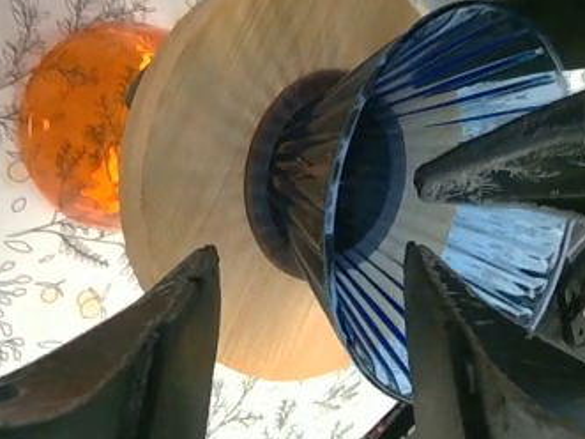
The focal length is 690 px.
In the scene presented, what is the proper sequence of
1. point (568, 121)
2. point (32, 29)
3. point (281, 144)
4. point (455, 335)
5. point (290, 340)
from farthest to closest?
point (32, 29) > point (290, 340) > point (281, 144) > point (568, 121) > point (455, 335)

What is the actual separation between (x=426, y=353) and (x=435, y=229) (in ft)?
0.30

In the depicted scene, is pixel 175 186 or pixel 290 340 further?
pixel 290 340

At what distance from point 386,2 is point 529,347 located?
5.35 inches

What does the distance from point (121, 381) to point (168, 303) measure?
29 millimetres

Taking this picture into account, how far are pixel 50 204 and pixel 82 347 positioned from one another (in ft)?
0.70

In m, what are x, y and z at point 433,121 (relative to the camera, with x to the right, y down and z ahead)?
(0.041, -0.029, 0.198)

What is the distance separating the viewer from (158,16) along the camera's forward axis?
308mm

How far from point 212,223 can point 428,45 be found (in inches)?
2.79

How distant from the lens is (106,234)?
312 millimetres

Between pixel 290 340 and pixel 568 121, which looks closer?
pixel 568 121

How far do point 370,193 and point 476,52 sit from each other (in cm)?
5.6

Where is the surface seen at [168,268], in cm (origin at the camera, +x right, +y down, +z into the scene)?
(-3.0, 1.2, 17.1)

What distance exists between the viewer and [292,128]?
0.18m

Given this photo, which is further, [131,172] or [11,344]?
[11,344]

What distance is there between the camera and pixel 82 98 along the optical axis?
0.29 meters

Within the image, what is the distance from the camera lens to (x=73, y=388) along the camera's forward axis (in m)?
0.08

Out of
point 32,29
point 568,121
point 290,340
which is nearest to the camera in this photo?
point 568,121

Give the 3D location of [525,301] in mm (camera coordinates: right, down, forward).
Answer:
(65, 23, 191)

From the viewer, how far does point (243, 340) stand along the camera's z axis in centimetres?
18.9

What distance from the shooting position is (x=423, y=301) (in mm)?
124

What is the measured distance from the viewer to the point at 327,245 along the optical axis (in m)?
0.13

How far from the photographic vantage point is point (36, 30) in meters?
0.28
